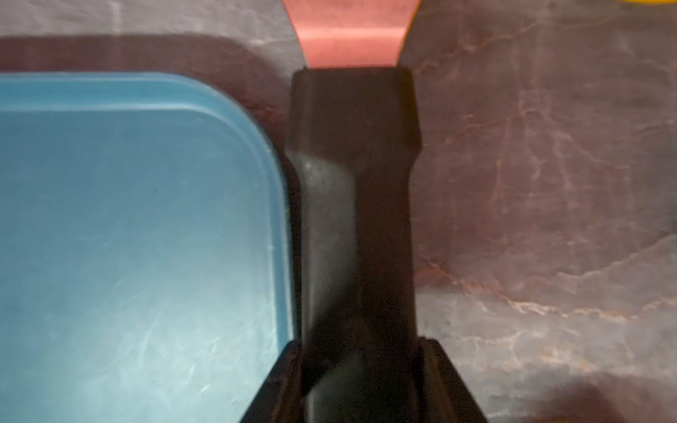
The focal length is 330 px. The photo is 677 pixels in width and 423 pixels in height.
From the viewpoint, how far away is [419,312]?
118 mm

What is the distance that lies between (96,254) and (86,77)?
0.180ft

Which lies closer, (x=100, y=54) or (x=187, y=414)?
(x=100, y=54)

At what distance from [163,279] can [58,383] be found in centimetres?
5.7

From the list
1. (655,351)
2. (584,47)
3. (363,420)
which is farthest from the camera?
(655,351)

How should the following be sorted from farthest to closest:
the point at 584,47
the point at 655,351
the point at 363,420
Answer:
the point at 655,351, the point at 584,47, the point at 363,420

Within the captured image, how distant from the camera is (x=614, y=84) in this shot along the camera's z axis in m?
0.093

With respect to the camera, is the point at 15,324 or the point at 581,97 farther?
the point at 15,324

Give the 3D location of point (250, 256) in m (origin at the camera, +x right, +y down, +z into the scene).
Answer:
(-0.029, 0.014, 0.116)

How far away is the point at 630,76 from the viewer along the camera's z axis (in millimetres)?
92

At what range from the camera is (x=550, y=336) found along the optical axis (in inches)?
4.54

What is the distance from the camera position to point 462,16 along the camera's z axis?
3.66 inches

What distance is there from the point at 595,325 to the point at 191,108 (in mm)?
151

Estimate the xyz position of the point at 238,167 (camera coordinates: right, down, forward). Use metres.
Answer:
(-0.032, -0.014, 0.107)

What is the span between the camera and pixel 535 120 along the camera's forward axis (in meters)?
0.098

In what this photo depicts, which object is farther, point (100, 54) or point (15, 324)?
point (15, 324)

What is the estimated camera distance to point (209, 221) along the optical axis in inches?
4.45

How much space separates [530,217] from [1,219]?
0.587 feet

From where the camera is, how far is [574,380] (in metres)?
0.118

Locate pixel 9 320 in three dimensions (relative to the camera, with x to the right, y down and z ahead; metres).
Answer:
(-0.117, 0.035, 0.129)

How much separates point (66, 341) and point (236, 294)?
0.214 ft

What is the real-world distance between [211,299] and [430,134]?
9.1 centimetres

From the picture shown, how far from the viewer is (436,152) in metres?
0.104
